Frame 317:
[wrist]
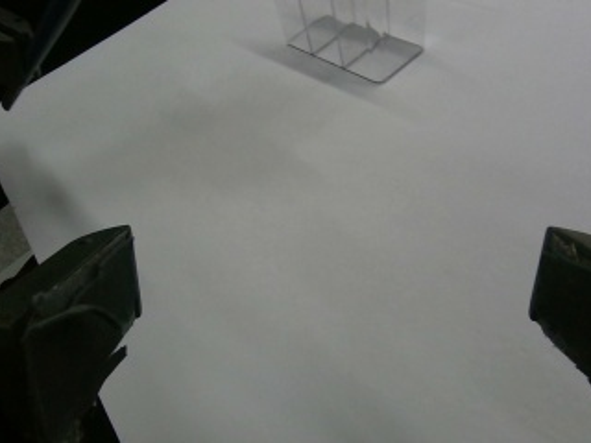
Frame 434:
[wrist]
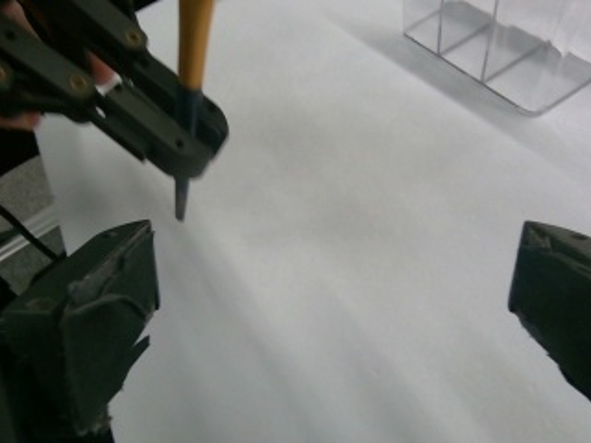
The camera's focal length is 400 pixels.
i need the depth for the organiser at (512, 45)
roughly 22 centimetres

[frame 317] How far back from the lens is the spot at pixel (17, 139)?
roughly 42 centimetres

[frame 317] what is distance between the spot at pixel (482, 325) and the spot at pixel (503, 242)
roughly 5 centimetres

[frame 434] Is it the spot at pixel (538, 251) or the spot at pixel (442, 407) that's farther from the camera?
the spot at pixel (442, 407)

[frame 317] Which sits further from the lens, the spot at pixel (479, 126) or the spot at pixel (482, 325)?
the spot at pixel (479, 126)

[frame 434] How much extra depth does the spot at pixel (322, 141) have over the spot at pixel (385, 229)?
roughly 5 centimetres

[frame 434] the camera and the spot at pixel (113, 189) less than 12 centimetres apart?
no

